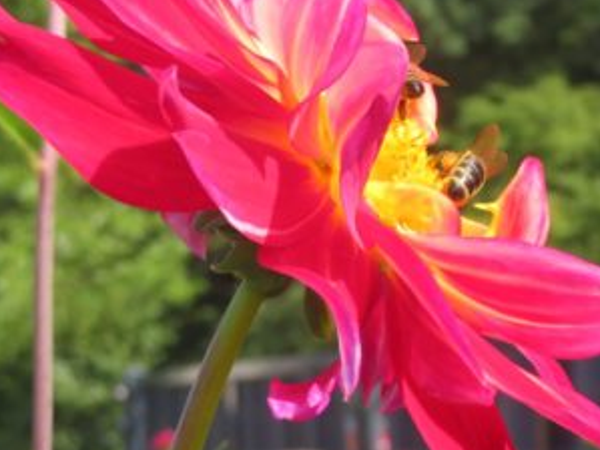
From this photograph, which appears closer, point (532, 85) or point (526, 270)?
point (526, 270)

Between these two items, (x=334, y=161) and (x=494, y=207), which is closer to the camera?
(x=334, y=161)

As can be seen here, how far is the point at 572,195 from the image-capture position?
2064cm

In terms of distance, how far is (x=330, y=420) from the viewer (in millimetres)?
8260

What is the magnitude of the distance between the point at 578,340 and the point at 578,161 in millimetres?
20762

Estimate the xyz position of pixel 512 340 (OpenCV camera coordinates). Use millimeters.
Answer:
(61, 33, 555)

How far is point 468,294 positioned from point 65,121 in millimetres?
128

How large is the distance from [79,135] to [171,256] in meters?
14.7

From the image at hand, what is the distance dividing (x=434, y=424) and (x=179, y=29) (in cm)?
13

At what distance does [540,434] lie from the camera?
6.28 m

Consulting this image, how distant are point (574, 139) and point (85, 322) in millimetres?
8831

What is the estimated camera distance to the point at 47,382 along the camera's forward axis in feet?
2.79

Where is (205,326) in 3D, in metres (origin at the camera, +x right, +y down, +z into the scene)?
(-1.07, 1.16, 22.44)

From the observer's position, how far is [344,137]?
21.6 inches

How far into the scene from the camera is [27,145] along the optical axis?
913mm

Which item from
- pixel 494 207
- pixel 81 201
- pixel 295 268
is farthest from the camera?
pixel 81 201

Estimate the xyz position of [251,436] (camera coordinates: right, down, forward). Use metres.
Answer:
(-0.22, 0.99, 9.15)

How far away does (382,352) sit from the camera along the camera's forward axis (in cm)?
55

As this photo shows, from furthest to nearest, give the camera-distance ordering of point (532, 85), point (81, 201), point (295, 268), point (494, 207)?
point (532, 85) > point (81, 201) > point (494, 207) > point (295, 268)

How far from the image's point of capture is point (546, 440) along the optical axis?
6.37 metres

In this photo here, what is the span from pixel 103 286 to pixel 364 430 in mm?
6682

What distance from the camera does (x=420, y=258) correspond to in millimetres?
539

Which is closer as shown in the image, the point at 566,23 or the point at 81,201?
the point at 81,201
